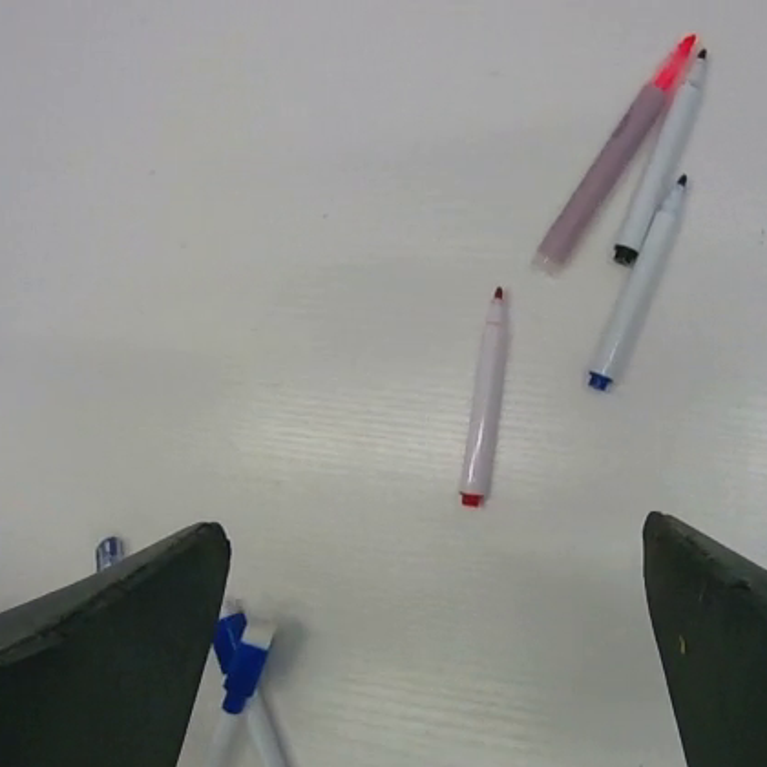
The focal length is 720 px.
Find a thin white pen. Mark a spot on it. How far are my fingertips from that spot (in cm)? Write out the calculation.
Where the fingertips would meet: pixel (432, 536), depth ≈ 14.9 cm
Thin white pen: pixel (660, 172), depth ≈ 27.3 cm
Forward = object depth - fingertip depth = 27.3 - 14.9 = 12.4 cm
Right of the fingertips ≈ 8.2 cm
Down from the fingertips ≈ -12.2 cm
Total distance = √(forward² + right² + down²) = √(12.4² + 8.2² + (-12.2)²) = 19.2 cm
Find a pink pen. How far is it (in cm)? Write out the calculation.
Location: (630, 132)
Edges: (542, 269), (691, 35)
Size in the image = √((691 - 542)² + (269 - 35)²) = 277 px
Physical size ≈ 10.4 cm
Depth = focal length · physical size / size in the image = 720 · 10.4 / 277 = 27.0 cm
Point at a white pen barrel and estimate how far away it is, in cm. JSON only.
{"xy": [262, 731], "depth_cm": 30.0}
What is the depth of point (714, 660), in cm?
10.9
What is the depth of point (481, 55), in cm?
30.0
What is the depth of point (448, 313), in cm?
29.7
